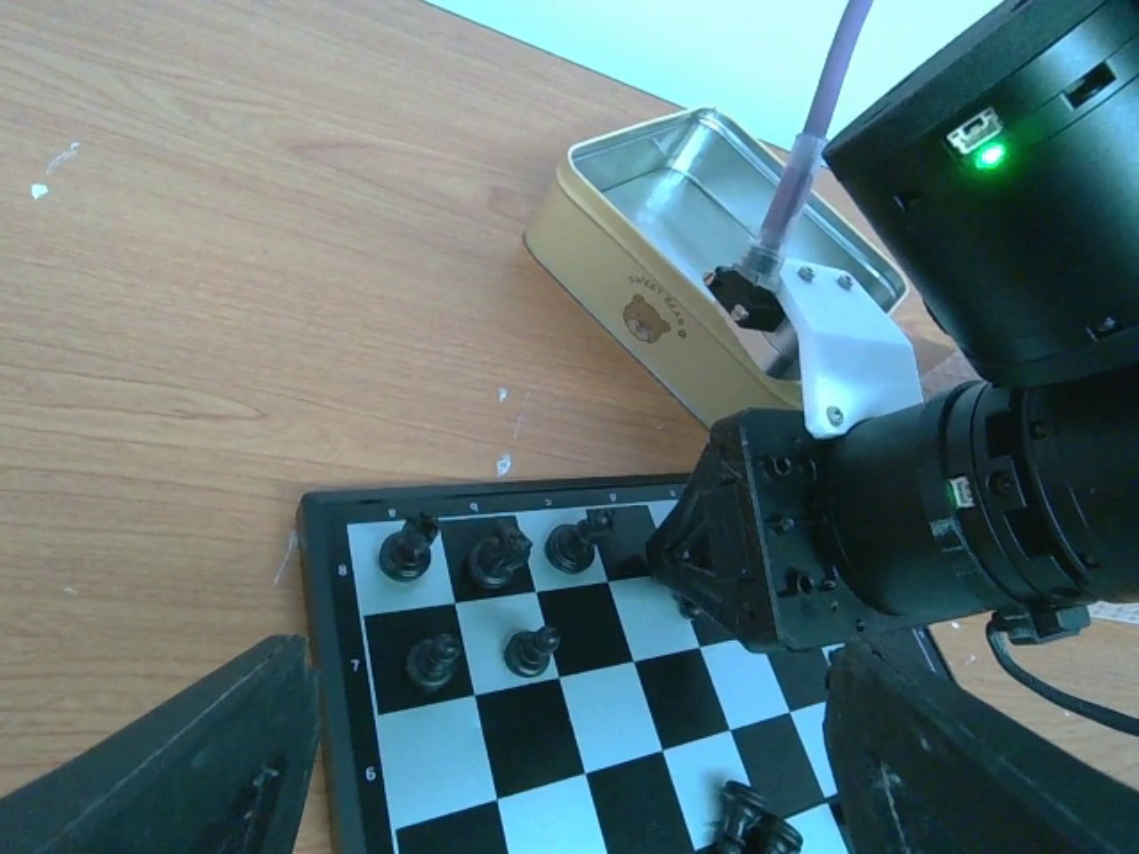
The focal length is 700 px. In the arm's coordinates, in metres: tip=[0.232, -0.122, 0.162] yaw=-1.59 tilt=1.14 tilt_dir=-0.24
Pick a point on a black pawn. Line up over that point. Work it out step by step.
Black pawn: pixel (531, 648)
Spot straight below the gripper: (366, 822)
Error right in the image ≈ 0.044 m
Error up in the image ≈ 0.054 m
Image right, in the arm's axes = (cos(yaw), sin(yaw)) = (cos(-1.59), sin(-1.59)) = (-0.019, -1.000)
Image up, in the arm's axes = (-sin(yaw), cos(yaw)) = (1.000, -0.019)
Move = error right * image right + error up * image up = 0.044 * (-0.019, -1.000) + 0.054 * (1.000, -0.019) = (0.053, -0.045) m
Target = tip + move = (0.232, -0.122) + (0.053, -0.045) = (0.285, -0.167) m
Length of the move = sqrt(0.053^2 + (-0.045)^2) = 0.070 m
Lined up before the move (within 0.02 m)? 0.070 >= 0.02, so no
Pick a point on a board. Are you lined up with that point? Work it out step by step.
Board: pixel (607, 755)
Spot straight below the gripper: (366, 822)
Error right in the image ≈ 0.077 m
Error up in the image ≈ 0.025 m
Image right, in the arm's axes = (cos(yaw), sin(yaw)) = (cos(-1.59), sin(-1.59)) = (-0.019, -1.000)
Image up, in the arm's axes = (-sin(yaw), cos(yaw)) = (1.000, -0.019)
Move = error right * image right + error up * image up = 0.077 * (-0.019, -1.000) + 0.025 * (1.000, -0.019) = (0.024, -0.077) m
Target = tip + move = (0.232, -0.122) + (0.024, -0.077) = (0.256, -0.199) m
Length of the move = sqrt(0.024^2 + (-0.077)^2) = 0.081 m
Lined up (within 0.02 m)? 0.081 >= 0.02, so no
